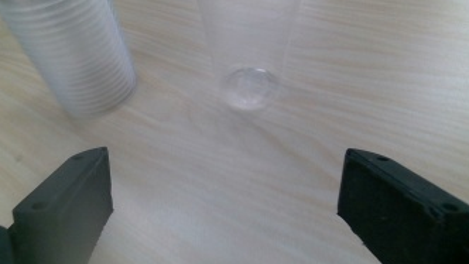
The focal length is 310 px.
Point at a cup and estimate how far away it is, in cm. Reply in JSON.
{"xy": [55, 10], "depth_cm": 18.3}
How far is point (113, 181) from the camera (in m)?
0.202
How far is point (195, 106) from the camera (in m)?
0.235
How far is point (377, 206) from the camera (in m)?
0.082
